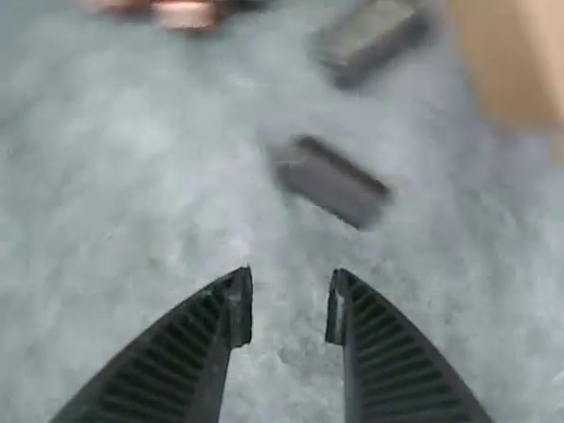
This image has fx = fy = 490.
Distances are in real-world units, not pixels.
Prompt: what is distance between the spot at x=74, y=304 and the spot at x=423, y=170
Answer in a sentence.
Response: That's roughly 135 mm.

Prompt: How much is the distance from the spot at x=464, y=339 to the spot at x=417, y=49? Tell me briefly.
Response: 121 mm

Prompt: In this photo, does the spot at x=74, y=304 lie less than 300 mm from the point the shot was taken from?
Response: yes

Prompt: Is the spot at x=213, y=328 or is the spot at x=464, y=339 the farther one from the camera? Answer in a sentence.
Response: The spot at x=464, y=339 is deeper.

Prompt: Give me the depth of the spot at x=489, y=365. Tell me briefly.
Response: Close to 217 mm.

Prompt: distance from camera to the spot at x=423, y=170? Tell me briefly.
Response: Close to 188 mm.

